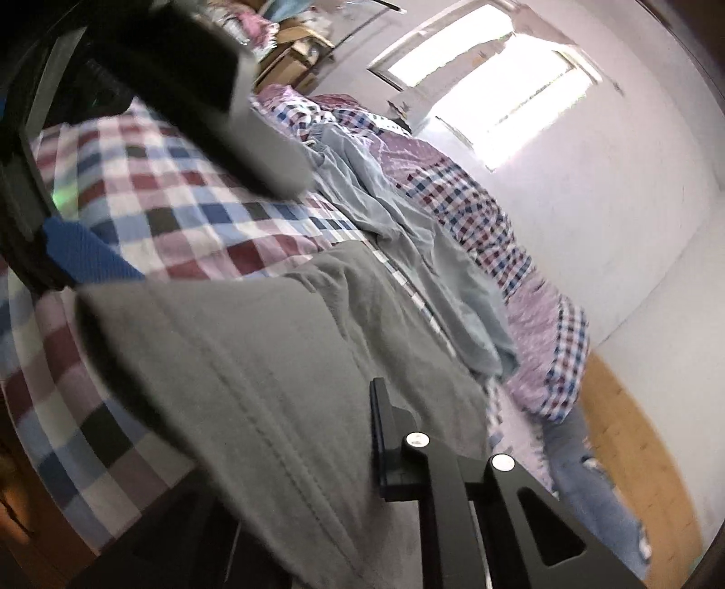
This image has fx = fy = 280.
Which is nearer to the camera, would you say: point column 204, row 249 or point column 340, row 186? point column 204, row 249
Say the depth of point column 511, row 206. approx. 46.0 in
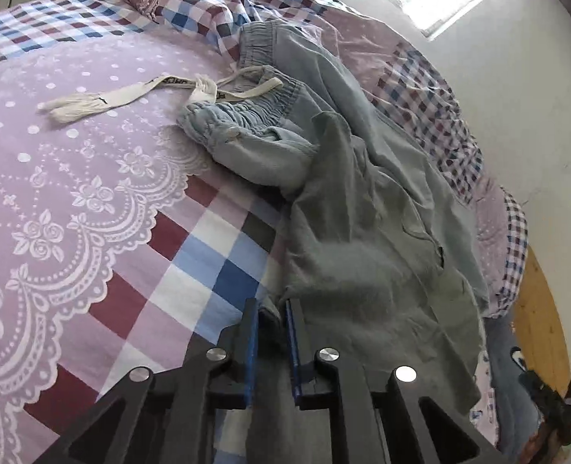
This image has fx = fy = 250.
Which is nearer to the camera, would you say: point column 356, row 232 or point column 85, row 368? point column 85, row 368
Say the depth of point column 183, row 235. approx. 5.1 in
